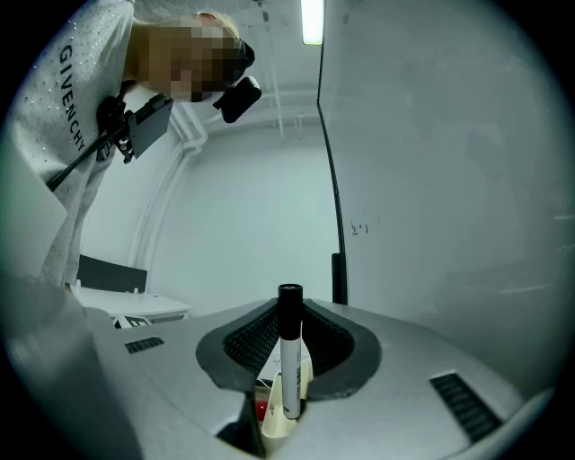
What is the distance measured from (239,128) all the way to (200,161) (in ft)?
3.105

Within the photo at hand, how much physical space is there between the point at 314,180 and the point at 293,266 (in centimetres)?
111.9

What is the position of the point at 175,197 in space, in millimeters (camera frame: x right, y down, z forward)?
(-1812, -520, 1789)

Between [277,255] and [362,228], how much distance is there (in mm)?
1302

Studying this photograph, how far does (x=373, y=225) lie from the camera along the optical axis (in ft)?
0.449

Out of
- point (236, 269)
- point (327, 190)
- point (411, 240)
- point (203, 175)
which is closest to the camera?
point (411, 240)

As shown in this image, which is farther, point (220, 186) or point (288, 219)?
point (220, 186)

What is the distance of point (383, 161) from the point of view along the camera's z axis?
0.113m

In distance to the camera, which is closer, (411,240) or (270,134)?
(411,240)

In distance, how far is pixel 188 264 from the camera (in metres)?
1.438

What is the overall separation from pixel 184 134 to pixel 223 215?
5.617ft

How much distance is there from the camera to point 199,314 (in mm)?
1235

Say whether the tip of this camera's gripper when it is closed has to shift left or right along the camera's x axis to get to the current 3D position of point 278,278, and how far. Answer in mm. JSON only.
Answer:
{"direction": "left", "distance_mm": 98}

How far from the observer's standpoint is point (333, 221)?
149.6 centimetres

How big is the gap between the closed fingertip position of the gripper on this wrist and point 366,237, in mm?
119

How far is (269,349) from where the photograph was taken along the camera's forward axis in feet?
0.271

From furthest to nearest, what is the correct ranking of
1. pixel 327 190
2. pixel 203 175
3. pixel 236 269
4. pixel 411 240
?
1. pixel 203 175
2. pixel 327 190
3. pixel 236 269
4. pixel 411 240

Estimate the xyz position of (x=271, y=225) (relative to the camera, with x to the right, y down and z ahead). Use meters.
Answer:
(-0.189, -0.051, 1.531)

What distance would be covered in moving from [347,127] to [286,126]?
2636mm

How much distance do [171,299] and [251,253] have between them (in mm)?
1229

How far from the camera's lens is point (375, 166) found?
5.00 inches

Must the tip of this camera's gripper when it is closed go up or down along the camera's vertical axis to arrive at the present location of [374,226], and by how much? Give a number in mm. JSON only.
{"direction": "up", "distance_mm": 56}

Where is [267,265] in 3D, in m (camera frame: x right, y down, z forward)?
(-0.221, 0.377, 1.387)

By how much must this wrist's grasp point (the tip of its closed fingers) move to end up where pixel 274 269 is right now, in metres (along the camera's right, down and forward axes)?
(-0.137, 0.366, 1.261)

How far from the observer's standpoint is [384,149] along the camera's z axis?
0.108 m

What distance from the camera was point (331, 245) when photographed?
4.619 feet
